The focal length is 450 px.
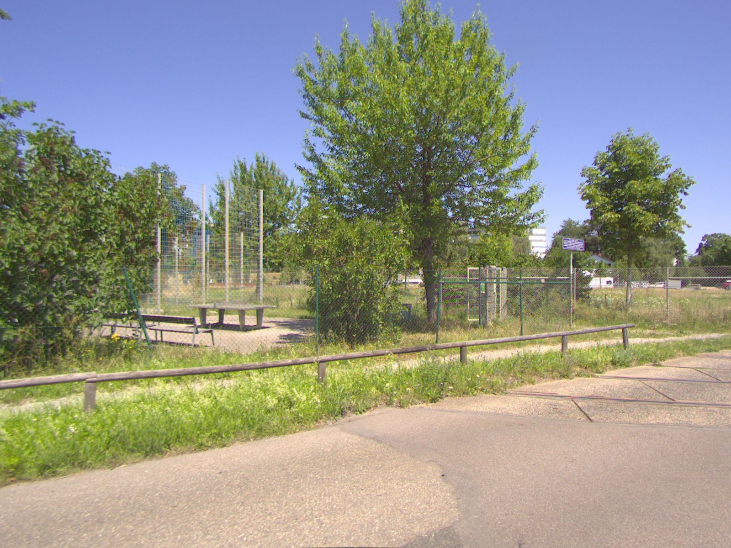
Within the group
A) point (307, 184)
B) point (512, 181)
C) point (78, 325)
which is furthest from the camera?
point (307, 184)

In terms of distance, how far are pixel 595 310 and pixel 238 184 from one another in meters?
20.1

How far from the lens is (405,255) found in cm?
1215

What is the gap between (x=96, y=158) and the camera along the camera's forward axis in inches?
323

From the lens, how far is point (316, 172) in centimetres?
1341

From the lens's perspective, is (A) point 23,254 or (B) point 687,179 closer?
(A) point 23,254

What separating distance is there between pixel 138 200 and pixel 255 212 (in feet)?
61.4

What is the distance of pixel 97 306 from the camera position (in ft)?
25.9

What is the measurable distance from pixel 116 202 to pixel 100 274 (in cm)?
159

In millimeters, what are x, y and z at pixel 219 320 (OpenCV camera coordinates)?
(-5214, 1592, 15896)

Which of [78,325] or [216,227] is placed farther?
[216,227]

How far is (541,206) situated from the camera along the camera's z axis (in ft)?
43.4

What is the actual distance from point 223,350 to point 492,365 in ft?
16.9

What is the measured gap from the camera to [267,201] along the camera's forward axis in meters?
26.5

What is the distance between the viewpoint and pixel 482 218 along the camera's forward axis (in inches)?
542

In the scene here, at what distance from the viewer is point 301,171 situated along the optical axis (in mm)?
13171

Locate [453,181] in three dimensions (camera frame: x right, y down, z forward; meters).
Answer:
(2.73, -2.75, 14.09)

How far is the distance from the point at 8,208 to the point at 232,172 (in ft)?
75.5

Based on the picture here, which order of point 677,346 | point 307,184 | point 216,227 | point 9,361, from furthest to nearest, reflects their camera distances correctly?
point 216,227, point 307,184, point 677,346, point 9,361

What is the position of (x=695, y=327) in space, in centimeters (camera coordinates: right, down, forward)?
(1023, 159, 1426)

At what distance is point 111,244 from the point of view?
27.1ft

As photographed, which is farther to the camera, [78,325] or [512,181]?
[512,181]

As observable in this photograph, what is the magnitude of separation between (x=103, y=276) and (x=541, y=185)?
11168 mm
